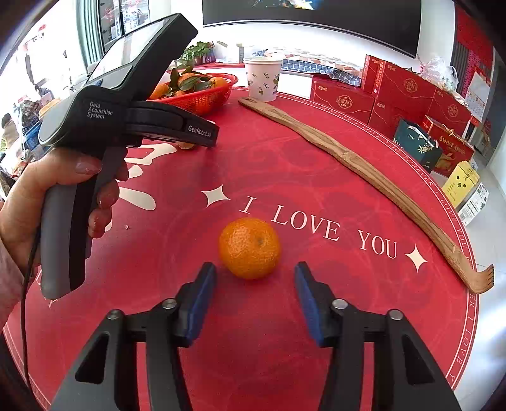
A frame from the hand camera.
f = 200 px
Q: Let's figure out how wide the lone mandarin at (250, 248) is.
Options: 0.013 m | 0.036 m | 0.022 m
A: 0.036 m
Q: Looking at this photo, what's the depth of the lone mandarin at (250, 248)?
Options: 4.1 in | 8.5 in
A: 4.1 in
